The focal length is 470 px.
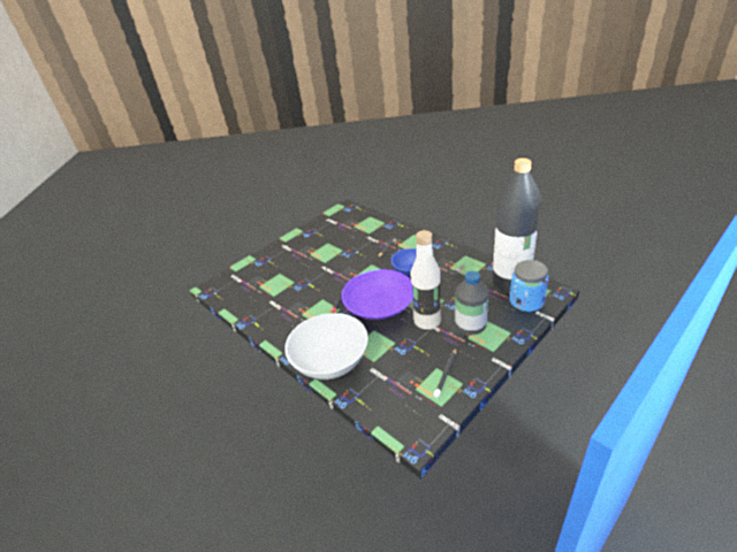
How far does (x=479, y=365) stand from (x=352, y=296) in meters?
0.349

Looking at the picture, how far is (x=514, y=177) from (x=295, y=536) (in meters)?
1.195

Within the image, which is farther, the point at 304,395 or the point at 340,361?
the point at 304,395

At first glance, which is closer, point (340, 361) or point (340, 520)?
point (340, 361)

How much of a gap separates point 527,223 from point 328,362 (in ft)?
1.690

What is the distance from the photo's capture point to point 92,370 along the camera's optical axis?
6.731 feet

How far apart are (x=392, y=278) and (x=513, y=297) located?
290 millimetres

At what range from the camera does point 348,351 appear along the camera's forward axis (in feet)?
3.329

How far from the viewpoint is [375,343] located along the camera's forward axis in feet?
3.388

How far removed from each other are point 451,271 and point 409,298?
0.541 ft

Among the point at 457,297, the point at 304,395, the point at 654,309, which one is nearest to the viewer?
the point at 457,297

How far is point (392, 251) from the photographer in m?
1.301

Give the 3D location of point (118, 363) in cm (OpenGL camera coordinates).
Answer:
(-109.9, -38.7, -206.8)

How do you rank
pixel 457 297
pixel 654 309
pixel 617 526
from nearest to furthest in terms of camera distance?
pixel 457 297, pixel 617 526, pixel 654 309

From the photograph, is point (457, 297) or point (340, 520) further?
point (340, 520)

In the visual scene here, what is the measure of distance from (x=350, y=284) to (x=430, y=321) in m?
0.227

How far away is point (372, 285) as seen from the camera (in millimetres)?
1172

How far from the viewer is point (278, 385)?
187.4cm

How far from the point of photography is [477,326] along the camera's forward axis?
3.296ft

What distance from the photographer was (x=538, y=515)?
1.382 metres

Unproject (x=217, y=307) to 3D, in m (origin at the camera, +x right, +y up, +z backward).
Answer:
(-0.382, -0.080, -1.189)

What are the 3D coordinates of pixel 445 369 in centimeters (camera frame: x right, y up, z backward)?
(15.3, -18.7, -94.1)

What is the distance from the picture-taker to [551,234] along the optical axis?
2487mm
